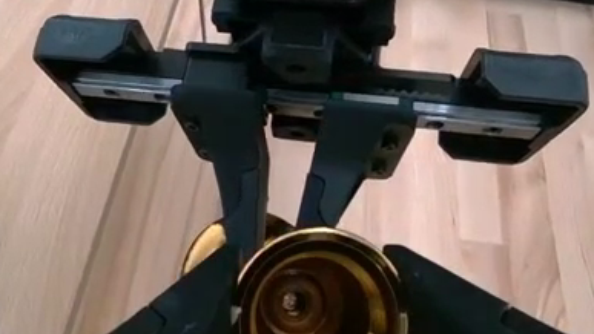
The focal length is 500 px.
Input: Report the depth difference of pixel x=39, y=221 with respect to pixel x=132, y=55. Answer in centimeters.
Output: 11.5cm
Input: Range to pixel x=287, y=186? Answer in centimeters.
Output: 48.6cm
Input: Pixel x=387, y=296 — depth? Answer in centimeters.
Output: 9.0cm
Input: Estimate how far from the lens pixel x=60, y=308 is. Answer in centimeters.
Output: 26.5cm
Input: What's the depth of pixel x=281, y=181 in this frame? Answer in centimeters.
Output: 48.8cm
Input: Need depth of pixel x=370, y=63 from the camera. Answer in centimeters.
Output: 17.3cm
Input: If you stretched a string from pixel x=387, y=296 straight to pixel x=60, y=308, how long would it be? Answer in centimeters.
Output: 23.6cm
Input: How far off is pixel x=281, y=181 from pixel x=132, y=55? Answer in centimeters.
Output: 32.0cm
